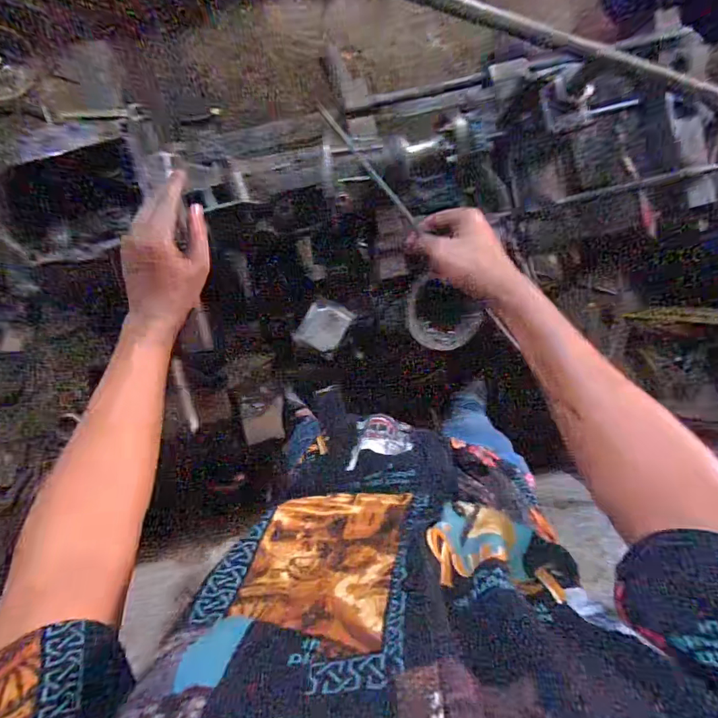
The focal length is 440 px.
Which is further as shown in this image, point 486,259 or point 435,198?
point 435,198

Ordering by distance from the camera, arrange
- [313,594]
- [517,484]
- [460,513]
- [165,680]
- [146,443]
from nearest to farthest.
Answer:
[165,680]
[313,594]
[460,513]
[146,443]
[517,484]

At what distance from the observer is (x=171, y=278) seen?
0.42m

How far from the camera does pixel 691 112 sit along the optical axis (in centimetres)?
68.6

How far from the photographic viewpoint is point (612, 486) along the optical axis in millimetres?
332

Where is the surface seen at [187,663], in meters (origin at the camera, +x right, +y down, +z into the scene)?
(-0.088, 0.156, 0.221)

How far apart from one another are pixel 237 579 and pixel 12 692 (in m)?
0.12

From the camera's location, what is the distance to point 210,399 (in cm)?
72.8

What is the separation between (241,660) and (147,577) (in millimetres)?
512

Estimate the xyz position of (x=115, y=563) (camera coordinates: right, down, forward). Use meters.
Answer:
(-0.180, 0.151, 0.319)

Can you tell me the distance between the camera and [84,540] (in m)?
0.30

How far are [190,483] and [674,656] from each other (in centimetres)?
66.9

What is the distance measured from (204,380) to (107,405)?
1.221 feet

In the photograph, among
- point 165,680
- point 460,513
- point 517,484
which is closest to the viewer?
point 165,680

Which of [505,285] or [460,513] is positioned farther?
[505,285]

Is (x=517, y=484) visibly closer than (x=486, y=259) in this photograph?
No

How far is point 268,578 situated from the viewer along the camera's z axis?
29.1 cm

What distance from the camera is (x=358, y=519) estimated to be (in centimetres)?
33.5

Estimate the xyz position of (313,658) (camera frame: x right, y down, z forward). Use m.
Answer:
(-0.023, 0.151, 0.218)

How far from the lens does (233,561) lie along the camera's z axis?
30.2cm

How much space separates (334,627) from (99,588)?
0.18m

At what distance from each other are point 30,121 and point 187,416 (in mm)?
1183

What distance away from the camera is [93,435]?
0.34 metres
